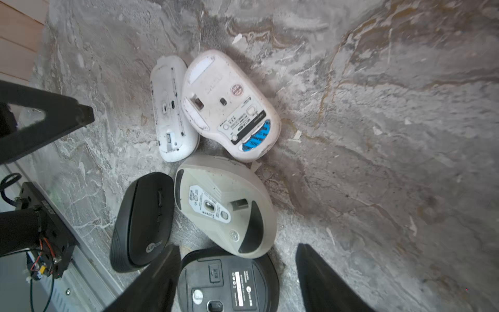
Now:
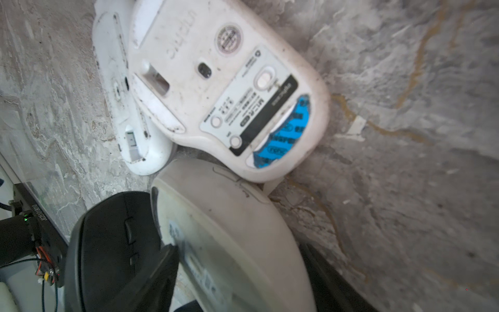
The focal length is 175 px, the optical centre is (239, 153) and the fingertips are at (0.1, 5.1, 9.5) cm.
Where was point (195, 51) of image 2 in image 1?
[219, 92]
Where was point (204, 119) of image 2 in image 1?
[220, 125]
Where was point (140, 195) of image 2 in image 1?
[167, 177]
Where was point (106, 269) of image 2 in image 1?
[144, 220]
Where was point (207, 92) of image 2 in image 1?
[223, 112]
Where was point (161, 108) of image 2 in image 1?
[197, 116]
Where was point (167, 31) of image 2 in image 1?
[207, 80]
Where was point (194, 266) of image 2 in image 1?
[208, 208]
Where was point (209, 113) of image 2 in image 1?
[223, 122]
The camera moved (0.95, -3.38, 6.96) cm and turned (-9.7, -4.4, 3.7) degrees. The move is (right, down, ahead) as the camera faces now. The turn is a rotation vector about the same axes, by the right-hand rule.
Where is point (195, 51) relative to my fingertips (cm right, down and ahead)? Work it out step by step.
Same point in image 1: (219, 92)
Lens distortion: small
Without the rotation = (219, 92) rotated by (9.7, 4.4, -3.7) degrees = (226, 58)
Shift in x = 226 - 195 = 31 px
Pixels from centre = 226 - 239 = -13 px
Depth = (focal length · move right - pixels from centre · move ahead) / shift = (175 · 0.95 - (-13) · 6.96) / 31 = (166.25 - (-90.48)) / 31 = 256.73 / 31 = 8.3 cm
Right of the camera ≈ -2.1 cm
Down from the camera ≈ -4.5 cm
From the fingertips = (right, down, depth) - fingertips = (-2.1, -4.5, 8.3) - (0.1, 5.1, 9.5) = (-2.2, -9.6, -1.2) cm
Would closing now pinch that exact spot? no
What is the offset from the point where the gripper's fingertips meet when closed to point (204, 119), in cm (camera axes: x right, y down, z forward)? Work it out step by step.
Same point in image 1: (220, 125)
Lens distortion: small
Without the rotation = (220, 125) rotated by (9.7, 4.4, -3.7) degrees = (230, 95)
Shift in x = 230 - 204 = 26 px
Pixels from centre = 230 - 239 = -9 px
Depth = (focal length · move right - pixels from centre · move ahead) / shift = (175 · 0.95 - (-9) · 6.96) / 26 = (166.25 - (-62.64)) / 26 = 228.89 / 26 = 8.8 cm
Right of the camera = (x - centre x) · depth / focal length = (204 - 239) · 8.8 / 175 = -1.8 cm
Down from the camera = (y - centre y) · depth / focal length = (119 - 153) · 8.8 / 175 = -1.7 cm
From the fingertips = (right, down, depth) - fingertips = (-1.8, -1.7, 8.8) - (0.1, 5.1, 9.5) = (-1.9, -6.8, -0.7) cm
Would closing now pinch that exact spot? no
